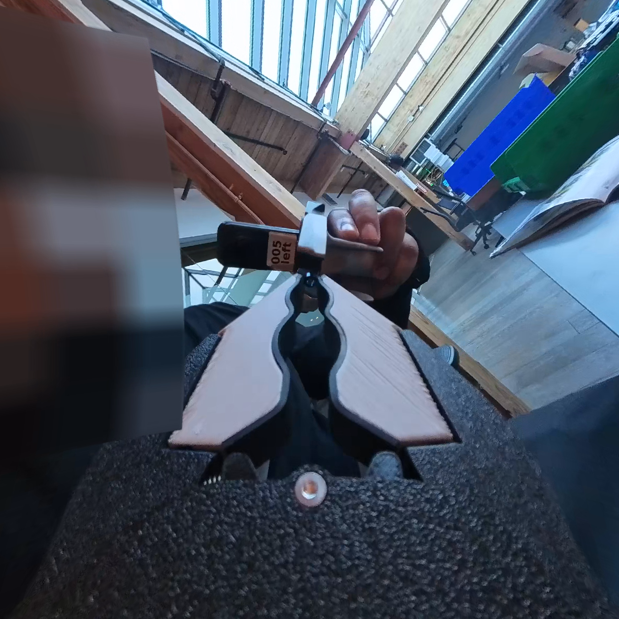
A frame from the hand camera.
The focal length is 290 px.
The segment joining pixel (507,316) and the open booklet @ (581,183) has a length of 1823 mm.
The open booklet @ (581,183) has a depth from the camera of 320 mm.
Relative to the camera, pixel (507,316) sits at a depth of 1847 mm.
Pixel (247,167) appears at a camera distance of 1038 mm.
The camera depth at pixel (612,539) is 157 mm.
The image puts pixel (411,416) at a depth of 69 mm.
